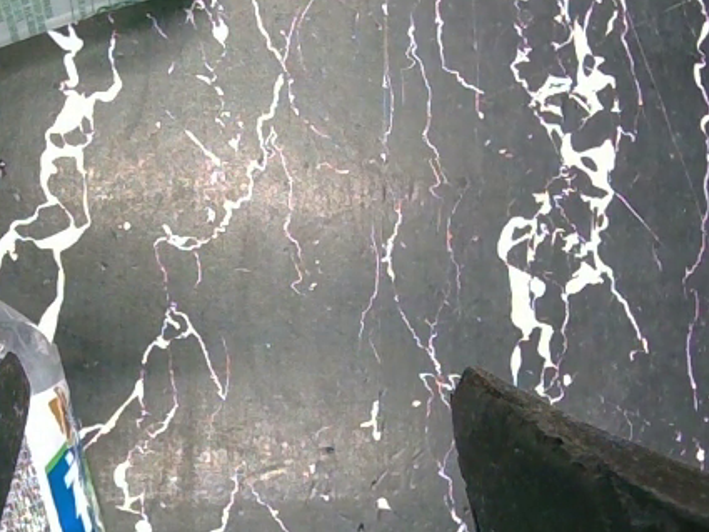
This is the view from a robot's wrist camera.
If I'm looking through this camera, how far away is the point at (x=461, y=67) in centimetres? Number only.
31.1
What's the distance to the point at (x=381, y=451) from the camera position in centimetres? Number only.
29.6
what's the real distance the point at (x=487, y=15) to the point at (x=688, y=294)
Report lengths in centimetres. Number only.
15.7
